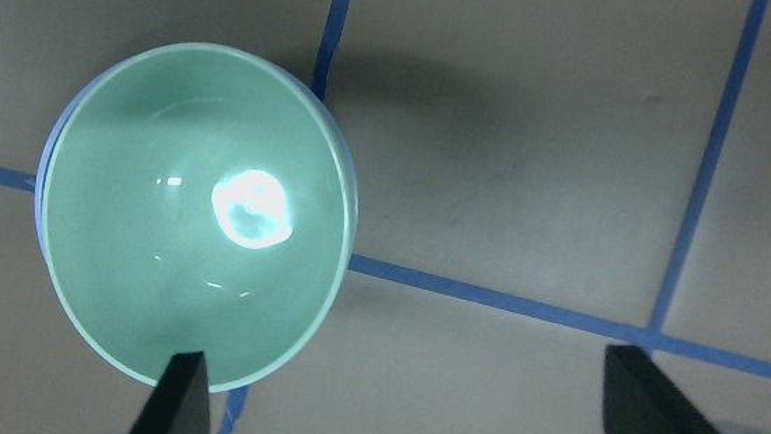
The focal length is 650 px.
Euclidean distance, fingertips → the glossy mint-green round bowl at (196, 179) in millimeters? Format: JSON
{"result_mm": 228}
